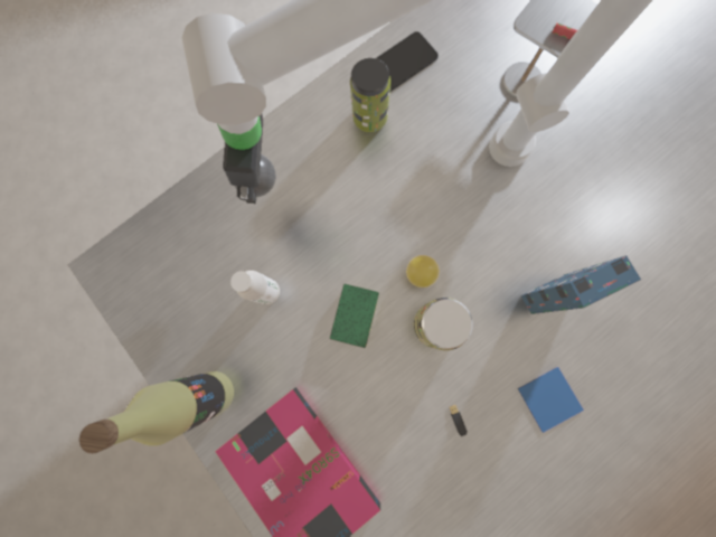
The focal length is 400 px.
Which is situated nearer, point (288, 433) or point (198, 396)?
point (198, 396)

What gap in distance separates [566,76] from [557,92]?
31 millimetres

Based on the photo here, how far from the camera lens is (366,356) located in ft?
2.284

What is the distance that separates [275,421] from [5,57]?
1916 millimetres

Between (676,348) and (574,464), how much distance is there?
0.877 ft

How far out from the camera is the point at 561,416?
0.664m

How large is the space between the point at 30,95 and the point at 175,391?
66.44 inches

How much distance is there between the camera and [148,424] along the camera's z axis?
46.4 cm

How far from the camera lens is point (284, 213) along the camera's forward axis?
29.29 inches

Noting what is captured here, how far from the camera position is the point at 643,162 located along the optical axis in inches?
28.97

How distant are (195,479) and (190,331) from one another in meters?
0.853

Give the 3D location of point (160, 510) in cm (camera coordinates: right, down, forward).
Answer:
(-64.1, 78.7, 128.6)

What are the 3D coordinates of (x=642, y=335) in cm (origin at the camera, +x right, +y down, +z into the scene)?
(49.3, 11.5, 68.6)

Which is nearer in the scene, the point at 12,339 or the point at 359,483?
the point at 359,483

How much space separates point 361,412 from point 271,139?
1.758 ft

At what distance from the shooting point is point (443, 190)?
0.740 m

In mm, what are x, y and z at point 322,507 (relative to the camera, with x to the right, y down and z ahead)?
(-56, 382, 633)

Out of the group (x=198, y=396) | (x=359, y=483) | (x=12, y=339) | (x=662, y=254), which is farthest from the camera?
(x=12, y=339)

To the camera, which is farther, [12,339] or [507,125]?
[12,339]

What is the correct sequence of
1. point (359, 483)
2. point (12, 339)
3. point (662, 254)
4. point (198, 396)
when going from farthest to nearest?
point (12, 339) → point (662, 254) → point (359, 483) → point (198, 396)

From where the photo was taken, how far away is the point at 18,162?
1.504 metres

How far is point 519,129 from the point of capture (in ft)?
2.133

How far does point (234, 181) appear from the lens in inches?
18.94
